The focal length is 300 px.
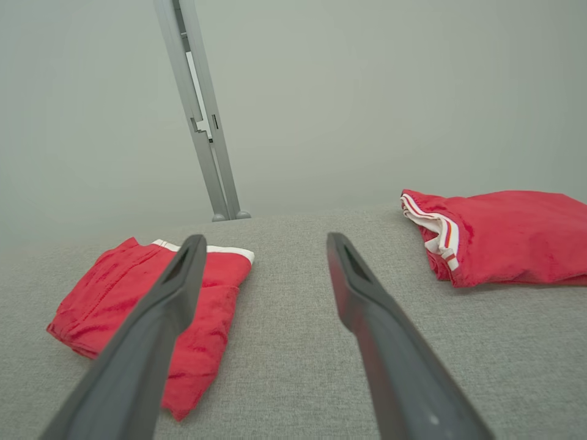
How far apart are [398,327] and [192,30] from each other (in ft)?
2.42

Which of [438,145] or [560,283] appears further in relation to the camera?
[438,145]

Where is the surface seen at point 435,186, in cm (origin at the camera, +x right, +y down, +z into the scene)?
(34.9, -8.5, 79.5)

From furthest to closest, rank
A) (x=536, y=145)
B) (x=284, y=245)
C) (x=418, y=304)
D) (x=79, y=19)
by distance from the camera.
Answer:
(x=536, y=145)
(x=79, y=19)
(x=284, y=245)
(x=418, y=304)

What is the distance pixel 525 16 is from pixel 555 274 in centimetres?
62.2

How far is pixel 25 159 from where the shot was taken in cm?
72.6

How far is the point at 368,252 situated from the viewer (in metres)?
0.36

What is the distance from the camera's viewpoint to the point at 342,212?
46.7cm

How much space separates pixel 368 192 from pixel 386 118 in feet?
0.60

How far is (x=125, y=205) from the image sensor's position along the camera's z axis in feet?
2.62

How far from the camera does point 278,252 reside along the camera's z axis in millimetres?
375

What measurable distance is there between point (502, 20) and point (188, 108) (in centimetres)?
68.8

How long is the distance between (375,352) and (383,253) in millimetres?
292

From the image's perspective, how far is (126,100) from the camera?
0.68 meters

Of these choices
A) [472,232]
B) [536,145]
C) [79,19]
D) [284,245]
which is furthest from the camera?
[536,145]

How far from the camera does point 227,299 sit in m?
0.26

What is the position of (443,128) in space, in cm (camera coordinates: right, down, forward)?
(34.0, -21.0, 73.1)

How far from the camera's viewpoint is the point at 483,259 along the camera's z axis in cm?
29.1

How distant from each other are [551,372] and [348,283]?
0.22m

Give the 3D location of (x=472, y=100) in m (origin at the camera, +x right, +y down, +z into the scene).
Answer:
(0.391, -0.264, 0.704)

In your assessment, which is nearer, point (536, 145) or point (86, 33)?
point (86, 33)

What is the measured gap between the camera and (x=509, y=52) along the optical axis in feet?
2.17

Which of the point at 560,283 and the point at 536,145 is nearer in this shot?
the point at 560,283
